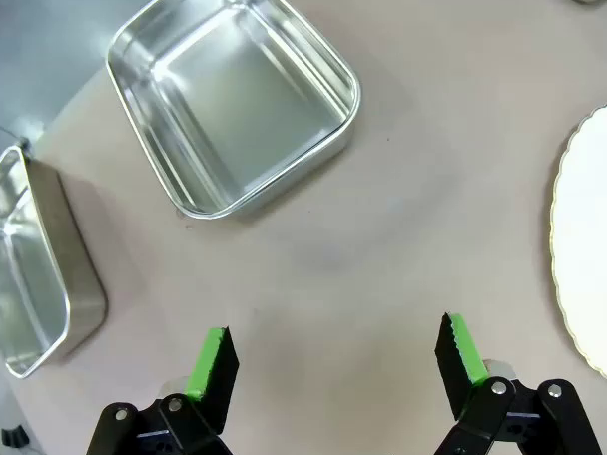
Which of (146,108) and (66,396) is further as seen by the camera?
(66,396)

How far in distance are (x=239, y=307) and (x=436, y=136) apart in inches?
7.14

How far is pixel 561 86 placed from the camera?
216 millimetres

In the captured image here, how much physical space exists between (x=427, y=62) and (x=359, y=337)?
0.663 feet

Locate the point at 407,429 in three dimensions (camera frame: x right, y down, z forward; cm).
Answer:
(7.2, 14.0, 21.7)

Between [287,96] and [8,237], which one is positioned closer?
[287,96]

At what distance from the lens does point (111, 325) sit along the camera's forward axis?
0.27 meters

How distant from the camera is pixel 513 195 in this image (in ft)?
0.72

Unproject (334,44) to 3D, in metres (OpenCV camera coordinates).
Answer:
(0.024, -0.140, 0.251)

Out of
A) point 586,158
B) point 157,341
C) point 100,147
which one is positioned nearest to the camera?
point 586,158

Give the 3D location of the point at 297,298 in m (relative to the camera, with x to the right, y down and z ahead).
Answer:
(-0.004, 0.048, 0.240)

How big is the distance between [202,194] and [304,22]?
0.14 m

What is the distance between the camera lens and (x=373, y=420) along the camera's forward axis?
0.728 feet

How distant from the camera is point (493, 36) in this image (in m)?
0.23

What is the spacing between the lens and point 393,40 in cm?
24.3

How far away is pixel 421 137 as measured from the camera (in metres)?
0.23

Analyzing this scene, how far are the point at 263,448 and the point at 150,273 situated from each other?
158 millimetres

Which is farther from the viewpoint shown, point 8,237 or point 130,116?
point 8,237

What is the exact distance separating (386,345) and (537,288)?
4.42 inches

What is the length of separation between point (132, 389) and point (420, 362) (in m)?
0.23

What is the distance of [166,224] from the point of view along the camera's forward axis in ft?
0.86

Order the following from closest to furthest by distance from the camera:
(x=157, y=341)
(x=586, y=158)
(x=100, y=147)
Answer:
(x=586, y=158), (x=157, y=341), (x=100, y=147)

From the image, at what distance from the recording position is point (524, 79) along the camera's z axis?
0.22 m
